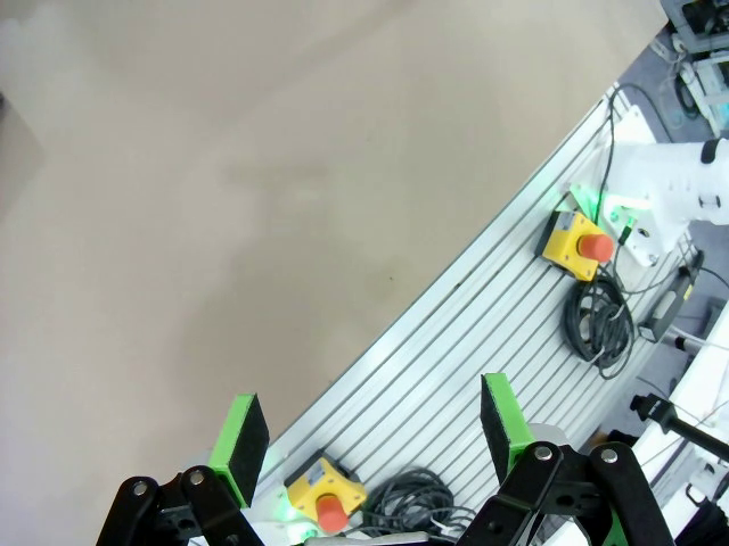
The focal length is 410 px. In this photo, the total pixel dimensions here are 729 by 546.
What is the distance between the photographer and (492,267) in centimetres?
55.1

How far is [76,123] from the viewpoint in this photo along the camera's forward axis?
0.877 ft

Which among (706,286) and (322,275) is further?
(706,286)

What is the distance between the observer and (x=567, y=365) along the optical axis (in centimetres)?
61.9

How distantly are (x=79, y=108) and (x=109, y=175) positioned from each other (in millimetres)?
69

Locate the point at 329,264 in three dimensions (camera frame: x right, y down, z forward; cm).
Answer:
(-3.3, -1.3, 34.8)

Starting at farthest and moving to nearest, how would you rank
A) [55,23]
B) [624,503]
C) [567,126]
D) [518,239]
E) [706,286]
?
[706,286] > [518,239] > [567,126] > [55,23] > [624,503]

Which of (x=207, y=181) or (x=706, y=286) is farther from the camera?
(x=706, y=286)

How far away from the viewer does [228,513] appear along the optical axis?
82mm

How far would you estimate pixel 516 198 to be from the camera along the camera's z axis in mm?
544

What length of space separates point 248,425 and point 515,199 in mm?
509

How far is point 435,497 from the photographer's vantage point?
568mm

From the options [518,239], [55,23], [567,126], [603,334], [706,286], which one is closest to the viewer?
[55,23]

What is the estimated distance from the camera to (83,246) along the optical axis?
28.7 centimetres

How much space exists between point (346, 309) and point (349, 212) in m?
0.08

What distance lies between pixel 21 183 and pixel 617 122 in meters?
0.80

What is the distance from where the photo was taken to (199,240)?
1.035 ft

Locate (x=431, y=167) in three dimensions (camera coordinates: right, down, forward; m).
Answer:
(0.056, -0.100, 0.358)

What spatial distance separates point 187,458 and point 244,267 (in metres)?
0.19

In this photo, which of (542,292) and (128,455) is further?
(542,292)

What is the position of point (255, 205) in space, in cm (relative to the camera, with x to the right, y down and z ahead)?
(-9.1, -6.0, 32.3)

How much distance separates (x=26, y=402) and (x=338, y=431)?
38.7 cm

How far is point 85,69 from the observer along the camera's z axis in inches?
10.23
